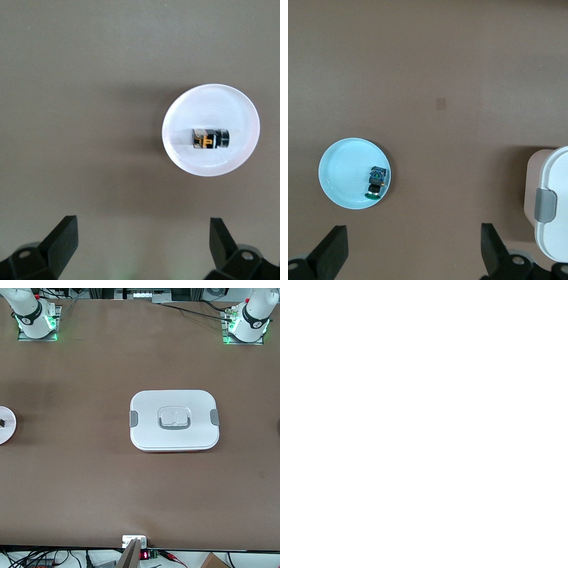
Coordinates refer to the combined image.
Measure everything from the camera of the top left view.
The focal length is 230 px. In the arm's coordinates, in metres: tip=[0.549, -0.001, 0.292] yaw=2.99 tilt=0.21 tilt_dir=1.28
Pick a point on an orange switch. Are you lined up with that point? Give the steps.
Orange switch: pixel (210, 139)
Where the gripper would land: (158, 122)
Gap right in the picture ≈ 0.099 m
Gap up in the picture ≈ -0.023 m
Picture right, in the arm's axes = (cos(yaw), sin(yaw)) = (cos(2.99), sin(2.99)) = (-0.989, 0.151)
Picture up, in the arm's axes = (-sin(yaw), cos(yaw)) = (-0.151, -0.989)
Move = gap right · picture right + gap up · picture up = 0.099 · (-0.989, 0.151) + (-0.023) · (-0.151, -0.989) = (-0.094, 0.038) m
Target = tip + move = (0.549, -0.001) + (-0.094, 0.038) = (0.455, 0.037) m
Length of the move = √((-0.094)² + 0.038²) = 0.101 m
Lined up (within 0.02 m)? 0.101 ≥ 0.02, so no
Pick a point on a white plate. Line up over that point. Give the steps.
White plate: pixel (229, 104)
Where the gripper would land: (158, 122)
Gap right in the picture ≈ 0.136 m
Gap up in the picture ≈ 0.035 m
Picture right, in the arm's axes = (cos(yaw), sin(yaw)) = (cos(2.99), sin(2.99)) = (-0.989, 0.151)
Picture up, in the arm's axes = (-sin(yaw), cos(yaw)) = (-0.151, -0.989)
Move = gap right · picture right + gap up · picture up = 0.136 · (-0.989, 0.151) + 0.035 · (-0.151, -0.989) = (-0.140, -0.014) m
Target = tip + move = (0.549, -0.001) + (-0.140, -0.014) = (0.409, -0.015) m
Length of the move = √((-0.140)² + (-0.014)²) = 0.141 m
Lined up to begin with (within 0.02 m)? 0.141 ≥ 0.02, so no
